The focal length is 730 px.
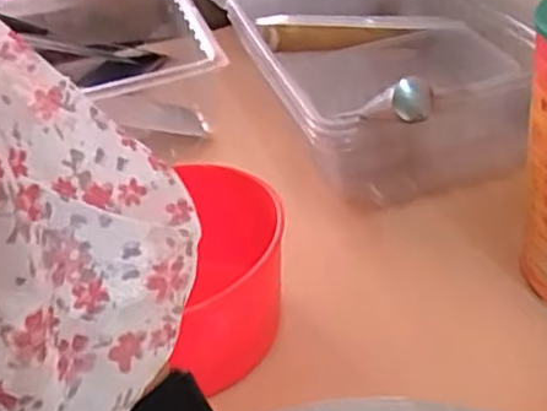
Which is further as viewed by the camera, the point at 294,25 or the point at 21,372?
the point at 294,25

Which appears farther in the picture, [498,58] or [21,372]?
[498,58]

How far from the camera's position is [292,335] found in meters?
0.617

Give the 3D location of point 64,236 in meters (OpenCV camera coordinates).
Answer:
(-0.068, 0.009, 0.250)

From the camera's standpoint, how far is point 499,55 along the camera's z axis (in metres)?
0.729

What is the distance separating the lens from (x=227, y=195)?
0.570 metres

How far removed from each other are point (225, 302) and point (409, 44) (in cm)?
46.1

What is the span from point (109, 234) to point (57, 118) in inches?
1.84

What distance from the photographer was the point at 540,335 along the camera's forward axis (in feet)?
1.815

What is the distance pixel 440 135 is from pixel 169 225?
0.511m

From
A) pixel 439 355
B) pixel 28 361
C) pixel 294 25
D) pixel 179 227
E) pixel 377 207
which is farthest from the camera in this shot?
pixel 294 25

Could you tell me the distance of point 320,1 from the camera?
36.63 inches

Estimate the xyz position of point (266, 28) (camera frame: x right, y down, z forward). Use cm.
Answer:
(-0.7, -18.8, 76.3)

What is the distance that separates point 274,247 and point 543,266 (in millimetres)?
202

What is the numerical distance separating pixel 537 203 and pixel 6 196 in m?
0.406

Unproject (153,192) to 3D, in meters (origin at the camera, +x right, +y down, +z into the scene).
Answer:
(-0.043, -0.005, 0.274)

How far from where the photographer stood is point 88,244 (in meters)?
0.254

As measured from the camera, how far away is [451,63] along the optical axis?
0.791 m

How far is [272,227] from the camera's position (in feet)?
1.735

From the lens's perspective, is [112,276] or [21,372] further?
[112,276]

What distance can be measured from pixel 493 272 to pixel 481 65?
251 millimetres

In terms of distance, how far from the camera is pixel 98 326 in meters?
0.249

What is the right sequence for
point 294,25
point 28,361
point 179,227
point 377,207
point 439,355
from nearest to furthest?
point 28,361 < point 179,227 < point 439,355 < point 377,207 < point 294,25
